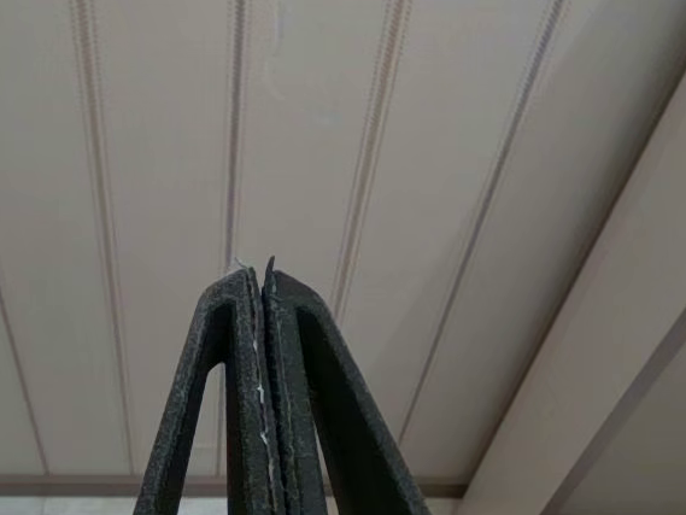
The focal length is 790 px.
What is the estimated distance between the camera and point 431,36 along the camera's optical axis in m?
0.67

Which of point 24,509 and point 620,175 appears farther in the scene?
point 24,509

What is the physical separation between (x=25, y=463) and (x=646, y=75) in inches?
34.15

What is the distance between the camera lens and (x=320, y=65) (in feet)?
2.20

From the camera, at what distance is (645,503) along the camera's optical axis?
1.17 meters

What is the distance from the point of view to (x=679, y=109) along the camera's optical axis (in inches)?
27.90

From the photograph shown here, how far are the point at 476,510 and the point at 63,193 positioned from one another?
2.343 ft

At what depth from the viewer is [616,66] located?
27.98 inches

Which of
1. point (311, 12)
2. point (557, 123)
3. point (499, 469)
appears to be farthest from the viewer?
point (499, 469)

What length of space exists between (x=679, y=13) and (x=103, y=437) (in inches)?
30.77

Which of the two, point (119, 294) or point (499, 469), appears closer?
point (119, 294)

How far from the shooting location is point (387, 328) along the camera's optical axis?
3.017ft

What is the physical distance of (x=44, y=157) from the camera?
2.269 feet

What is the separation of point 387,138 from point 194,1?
210 millimetres

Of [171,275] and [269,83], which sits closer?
[269,83]

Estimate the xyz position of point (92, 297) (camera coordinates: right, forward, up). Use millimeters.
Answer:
(-270, 828, -41)

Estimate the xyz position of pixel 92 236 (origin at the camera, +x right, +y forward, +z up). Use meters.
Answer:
(-0.248, 0.766, 0.022)

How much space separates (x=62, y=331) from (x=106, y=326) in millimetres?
51

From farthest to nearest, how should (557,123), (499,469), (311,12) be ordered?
(499,469) → (557,123) → (311,12)

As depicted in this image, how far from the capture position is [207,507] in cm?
112.0

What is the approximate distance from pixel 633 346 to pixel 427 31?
31.2 centimetres

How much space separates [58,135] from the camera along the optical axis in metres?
0.68

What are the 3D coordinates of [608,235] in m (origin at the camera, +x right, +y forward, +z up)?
(0.240, 0.808, 0.018)
